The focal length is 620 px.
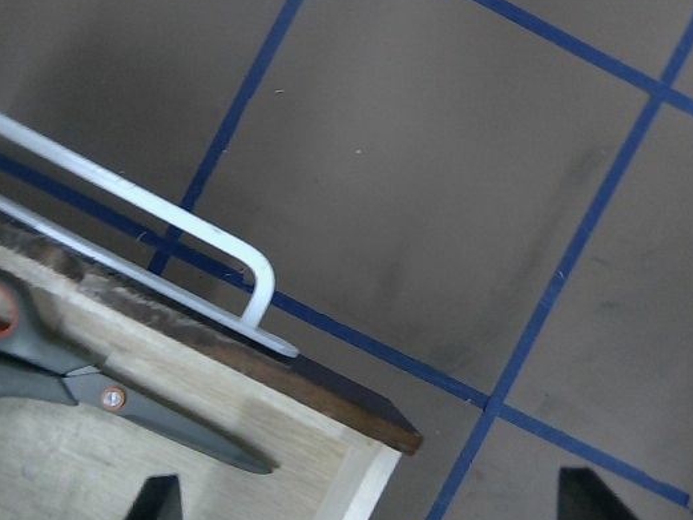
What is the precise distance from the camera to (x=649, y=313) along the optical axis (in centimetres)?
42.4

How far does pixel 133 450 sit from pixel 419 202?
0.23m

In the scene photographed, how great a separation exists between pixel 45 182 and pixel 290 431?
0.24 m

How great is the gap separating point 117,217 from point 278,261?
4.30 inches

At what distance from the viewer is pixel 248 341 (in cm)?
24.5

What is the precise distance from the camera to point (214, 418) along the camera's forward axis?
289 mm

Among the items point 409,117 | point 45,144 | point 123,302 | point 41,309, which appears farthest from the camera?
point 409,117

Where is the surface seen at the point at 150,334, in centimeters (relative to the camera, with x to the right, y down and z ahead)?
(-9.1, 3.5, 28.5)

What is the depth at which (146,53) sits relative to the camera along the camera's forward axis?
0.39 m

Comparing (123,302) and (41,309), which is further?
(41,309)

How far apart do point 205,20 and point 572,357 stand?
0.33 m

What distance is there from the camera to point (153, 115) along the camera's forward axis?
397 millimetres

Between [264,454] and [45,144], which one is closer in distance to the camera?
[45,144]

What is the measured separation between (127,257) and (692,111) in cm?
38.6

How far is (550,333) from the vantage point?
0.42 metres

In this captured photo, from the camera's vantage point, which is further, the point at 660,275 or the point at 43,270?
the point at 660,275

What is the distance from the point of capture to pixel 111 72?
1.291 feet

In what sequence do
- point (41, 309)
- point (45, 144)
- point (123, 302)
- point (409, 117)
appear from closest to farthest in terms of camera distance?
point (123, 302)
point (45, 144)
point (41, 309)
point (409, 117)

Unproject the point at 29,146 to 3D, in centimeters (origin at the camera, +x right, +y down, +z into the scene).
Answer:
(-13.1, -4.7, 25.0)

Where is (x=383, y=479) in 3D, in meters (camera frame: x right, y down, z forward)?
(0.015, 0.088, 0.247)

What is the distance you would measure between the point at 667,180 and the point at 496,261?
0.412ft

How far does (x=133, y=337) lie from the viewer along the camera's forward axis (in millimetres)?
285

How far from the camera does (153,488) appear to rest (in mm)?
135
